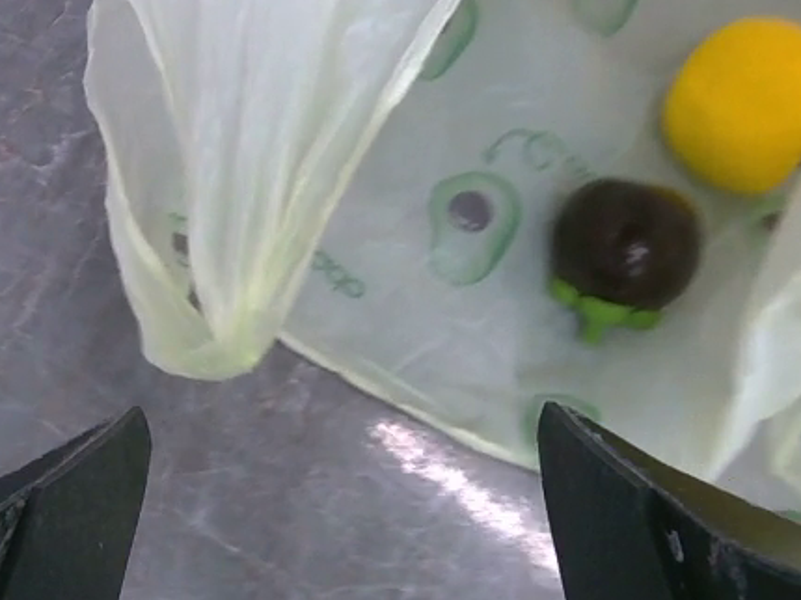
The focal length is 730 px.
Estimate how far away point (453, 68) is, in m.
0.38
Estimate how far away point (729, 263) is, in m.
0.37
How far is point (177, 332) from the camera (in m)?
0.21
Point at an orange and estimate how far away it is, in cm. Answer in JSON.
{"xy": [757, 101], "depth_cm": 33.2}
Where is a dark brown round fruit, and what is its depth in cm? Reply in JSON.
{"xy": [626, 237], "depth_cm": 31.3}
